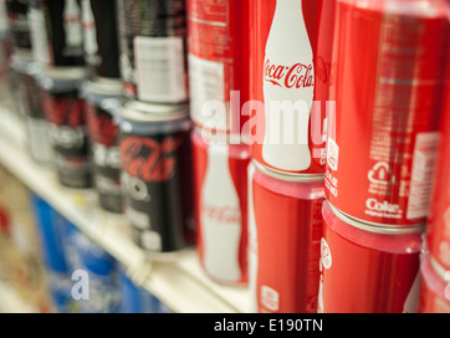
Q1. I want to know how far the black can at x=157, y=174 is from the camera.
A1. 0.577 m.

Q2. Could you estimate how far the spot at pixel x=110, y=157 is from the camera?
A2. 0.654 m.

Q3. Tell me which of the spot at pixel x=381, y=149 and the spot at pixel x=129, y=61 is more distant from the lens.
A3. The spot at pixel x=129, y=61.

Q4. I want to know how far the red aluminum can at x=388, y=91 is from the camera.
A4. 0.384 m.

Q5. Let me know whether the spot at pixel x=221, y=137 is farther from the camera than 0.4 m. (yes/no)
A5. Yes.

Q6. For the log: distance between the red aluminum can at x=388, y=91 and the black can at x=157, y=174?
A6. 0.239 m.

